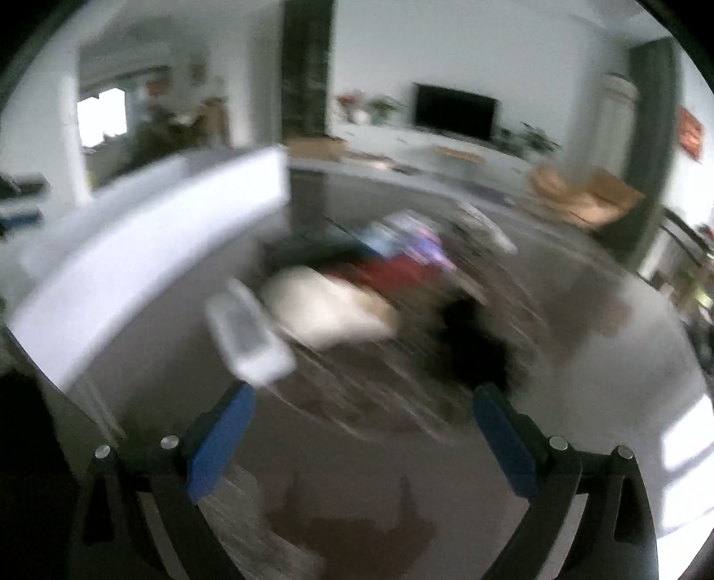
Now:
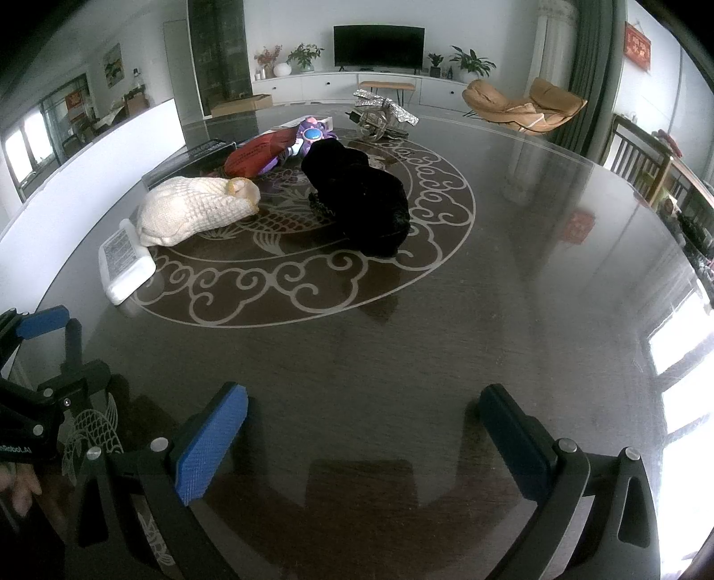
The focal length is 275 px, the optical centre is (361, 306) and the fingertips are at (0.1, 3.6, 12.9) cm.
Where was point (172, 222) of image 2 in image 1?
[314, 326]
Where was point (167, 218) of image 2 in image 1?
[309, 320]
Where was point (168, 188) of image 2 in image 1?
[308, 286]
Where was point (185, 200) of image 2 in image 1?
[328, 307]
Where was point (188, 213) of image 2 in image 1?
[331, 322]
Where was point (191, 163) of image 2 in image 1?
[320, 257]
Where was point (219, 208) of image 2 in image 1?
[361, 325]
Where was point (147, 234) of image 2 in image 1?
[285, 326]
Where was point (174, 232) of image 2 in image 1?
[316, 336]
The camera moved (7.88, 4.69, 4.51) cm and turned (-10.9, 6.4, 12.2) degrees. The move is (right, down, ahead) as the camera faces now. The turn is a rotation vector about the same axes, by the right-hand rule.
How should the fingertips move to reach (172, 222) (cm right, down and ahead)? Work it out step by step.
In image 1: (314, 326)
Lens distortion: too large to triangulate
Depth by eye: about 15.8 cm
Right of the camera: about -13.7 cm
Down from the camera: about -6.1 cm
Offset = (right, down, depth) - fingertips = (-13.7, -6.1, 15.8) - (0.1, 3.6, 12.9) = (-13.8, -9.7, 2.9) cm
Between the fingers? no
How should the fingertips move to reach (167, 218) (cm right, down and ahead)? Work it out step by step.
In image 1: (309, 320)
Lens distortion: too large to triangulate
Depth by eye: about 15.5 cm
Right of the camera: about -14.1 cm
Down from the camera: about -6.3 cm
Offset = (right, down, depth) - fingertips = (-14.1, -6.3, 15.5) - (0.1, 3.6, 12.9) = (-14.2, -9.9, 2.6) cm
Between the fingers? no
